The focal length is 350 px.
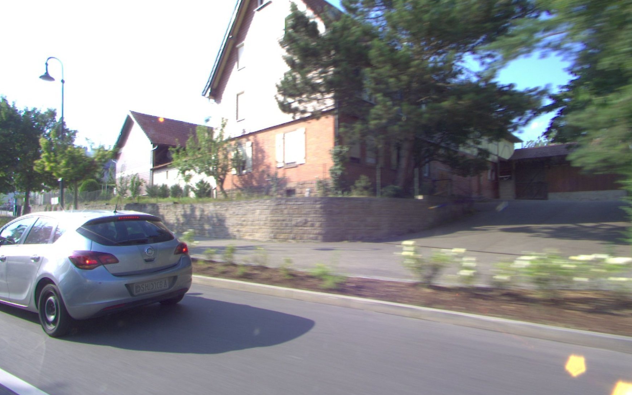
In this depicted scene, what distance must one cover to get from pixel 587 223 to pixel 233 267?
45.3 ft

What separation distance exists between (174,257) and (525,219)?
1587cm

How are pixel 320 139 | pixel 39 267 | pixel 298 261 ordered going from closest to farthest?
pixel 39 267
pixel 298 261
pixel 320 139

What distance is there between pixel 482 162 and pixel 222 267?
45.8 feet

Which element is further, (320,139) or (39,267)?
(320,139)

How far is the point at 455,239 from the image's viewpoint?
40.3ft

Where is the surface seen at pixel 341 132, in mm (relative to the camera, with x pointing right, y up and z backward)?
(937, 2314, -13168)

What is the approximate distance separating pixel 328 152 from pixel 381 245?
5.72 metres

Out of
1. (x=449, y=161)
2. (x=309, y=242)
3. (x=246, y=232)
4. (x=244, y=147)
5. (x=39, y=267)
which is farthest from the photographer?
(x=244, y=147)

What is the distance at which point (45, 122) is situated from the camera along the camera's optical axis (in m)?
18.5

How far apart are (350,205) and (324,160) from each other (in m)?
3.60

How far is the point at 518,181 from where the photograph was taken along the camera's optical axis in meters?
36.1

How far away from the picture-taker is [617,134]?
7.58 meters

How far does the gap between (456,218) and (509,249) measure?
643cm

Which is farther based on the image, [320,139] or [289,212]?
[320,139]

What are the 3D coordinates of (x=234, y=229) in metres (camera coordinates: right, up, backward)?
(-3.65, -1.39, -15.77)

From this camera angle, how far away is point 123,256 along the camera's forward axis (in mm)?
4009

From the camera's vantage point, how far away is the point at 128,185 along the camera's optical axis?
34251 millimetres

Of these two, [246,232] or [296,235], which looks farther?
[246,232]

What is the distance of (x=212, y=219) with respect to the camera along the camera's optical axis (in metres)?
17.2

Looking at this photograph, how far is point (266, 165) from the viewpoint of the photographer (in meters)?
19.3

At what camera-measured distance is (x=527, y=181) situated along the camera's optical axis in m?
35.5

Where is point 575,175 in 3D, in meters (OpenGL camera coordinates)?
(23.80, 1.90, -32.96)
